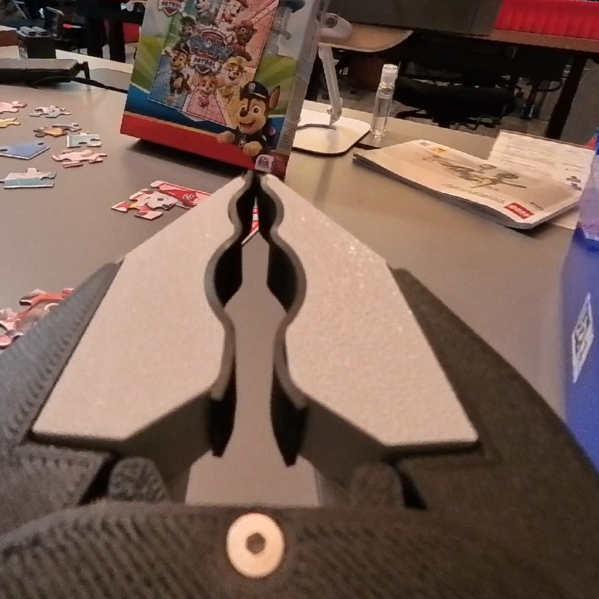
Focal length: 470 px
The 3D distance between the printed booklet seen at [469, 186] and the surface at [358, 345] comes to 0.432 m.
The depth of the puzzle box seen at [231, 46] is 0.405 m.
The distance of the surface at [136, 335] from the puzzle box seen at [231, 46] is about 0.409 m.
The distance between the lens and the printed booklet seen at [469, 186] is 0.466 m.
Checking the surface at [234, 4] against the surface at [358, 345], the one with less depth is the surface at [358, 345].
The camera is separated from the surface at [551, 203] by 0.449 m.
